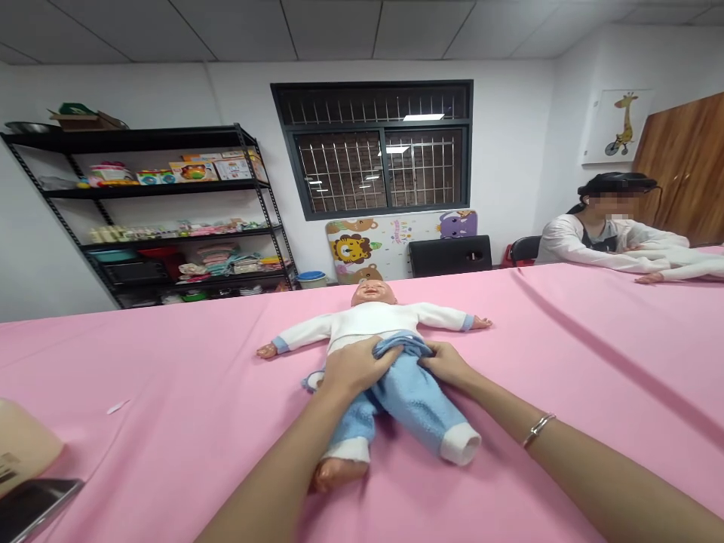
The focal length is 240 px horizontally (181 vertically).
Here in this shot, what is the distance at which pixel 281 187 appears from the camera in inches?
90.94

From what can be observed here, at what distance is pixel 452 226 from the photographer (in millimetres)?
2450

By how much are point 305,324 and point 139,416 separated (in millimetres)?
289

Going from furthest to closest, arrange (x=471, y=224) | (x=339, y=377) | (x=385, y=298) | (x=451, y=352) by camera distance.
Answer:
(x=471, y=224) > (x=385, y=298) > (x=451, y=352) > (x=339, y=377)

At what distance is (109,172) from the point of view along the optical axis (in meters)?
2.054

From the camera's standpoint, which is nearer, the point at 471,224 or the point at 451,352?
the point at 451,352

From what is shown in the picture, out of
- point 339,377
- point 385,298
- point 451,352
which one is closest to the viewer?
point 339,377

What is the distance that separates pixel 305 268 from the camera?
2559 mm

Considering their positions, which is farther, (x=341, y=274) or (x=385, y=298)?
(x=341, y=274)

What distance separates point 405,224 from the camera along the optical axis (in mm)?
2339

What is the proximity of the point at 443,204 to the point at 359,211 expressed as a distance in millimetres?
967

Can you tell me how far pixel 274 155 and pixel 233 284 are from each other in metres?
1.644

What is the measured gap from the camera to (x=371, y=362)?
0.324 m

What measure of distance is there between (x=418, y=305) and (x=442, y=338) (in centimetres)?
10.1

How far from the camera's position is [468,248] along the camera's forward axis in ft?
7.946

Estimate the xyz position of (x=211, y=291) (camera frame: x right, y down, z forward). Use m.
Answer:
(-1.535, 0.276, 2.623)

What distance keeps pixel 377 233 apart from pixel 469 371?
2.120m

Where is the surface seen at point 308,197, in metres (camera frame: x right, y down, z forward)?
(-0.483, -0.909, 2.276)

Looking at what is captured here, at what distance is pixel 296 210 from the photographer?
233.8cm

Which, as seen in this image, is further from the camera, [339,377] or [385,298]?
[385,298]

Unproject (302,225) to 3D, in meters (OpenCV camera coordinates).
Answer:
(-0.554, -0.581, 2.348)

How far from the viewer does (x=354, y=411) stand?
293mm

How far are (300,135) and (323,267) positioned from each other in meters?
1.545
